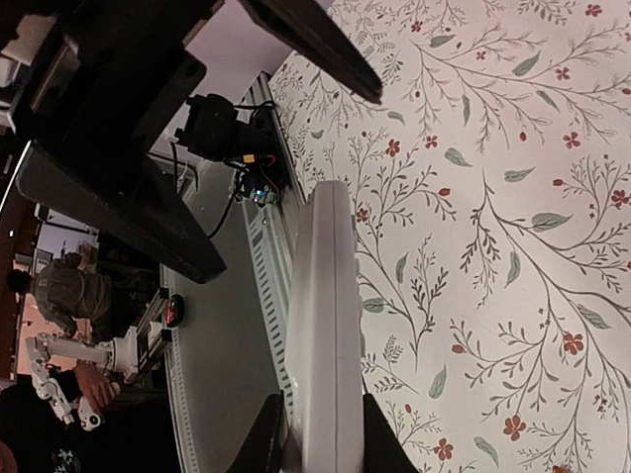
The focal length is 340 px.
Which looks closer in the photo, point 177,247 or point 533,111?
point 177,247

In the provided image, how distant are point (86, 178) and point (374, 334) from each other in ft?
0.90

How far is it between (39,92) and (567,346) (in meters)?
0.31

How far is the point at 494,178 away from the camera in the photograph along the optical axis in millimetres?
244

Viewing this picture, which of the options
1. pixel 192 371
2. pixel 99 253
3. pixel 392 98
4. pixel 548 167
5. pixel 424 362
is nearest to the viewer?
pixel 548 167

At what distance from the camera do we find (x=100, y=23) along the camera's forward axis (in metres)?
0.07

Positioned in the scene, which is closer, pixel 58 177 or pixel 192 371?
pixel 58 177

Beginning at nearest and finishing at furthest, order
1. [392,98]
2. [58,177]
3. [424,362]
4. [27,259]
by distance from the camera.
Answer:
[58,177], [424,362], [392,98], [27,259]

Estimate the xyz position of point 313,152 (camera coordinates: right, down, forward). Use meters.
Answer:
(-0.003, -0.110, 0.437)

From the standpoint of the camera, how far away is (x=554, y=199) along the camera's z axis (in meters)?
0.20

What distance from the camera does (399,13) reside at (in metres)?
0.36

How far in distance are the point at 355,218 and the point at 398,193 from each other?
0.06m

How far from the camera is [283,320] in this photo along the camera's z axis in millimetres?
408

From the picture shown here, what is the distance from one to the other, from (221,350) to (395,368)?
0.34 metres

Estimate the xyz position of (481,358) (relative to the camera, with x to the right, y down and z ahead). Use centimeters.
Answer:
(12.5, 9.2, 22.2)

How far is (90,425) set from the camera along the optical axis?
0.65 meters

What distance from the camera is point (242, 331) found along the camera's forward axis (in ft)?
1.57

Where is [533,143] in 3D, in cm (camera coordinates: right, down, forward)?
(17.1, -7.2, 22.1)

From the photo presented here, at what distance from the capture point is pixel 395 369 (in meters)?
0.28

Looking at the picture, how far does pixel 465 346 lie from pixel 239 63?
0.63 m

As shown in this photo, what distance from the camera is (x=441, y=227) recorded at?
0.28 m

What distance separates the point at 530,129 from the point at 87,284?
8.866ft

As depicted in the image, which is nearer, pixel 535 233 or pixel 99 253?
pixel 535 233
